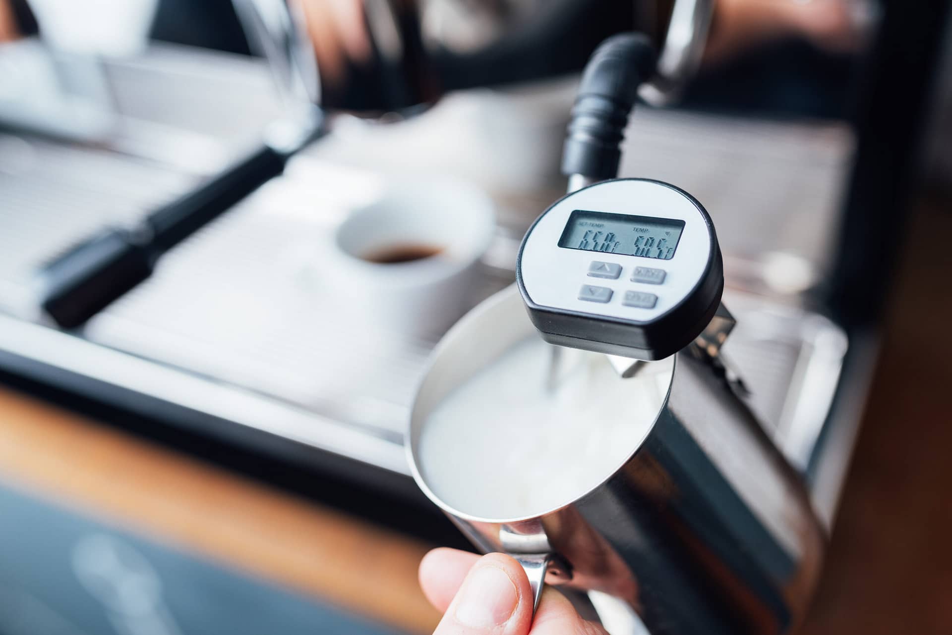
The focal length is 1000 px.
Input: Any idea how wide the digital thermometer is?
Output: 5.1 cm
Input: Set the gripper width for the white espresso cup near 412,254: how wide is it?
Output: 6.4 cm
Input: What's your best estimate of how long the thermometer lcd screen is?
Output: 3.0 cm
Input: distance the white espresso cup near 412,254 and the digital thermometer near 623,270
Output: 23.2 cm
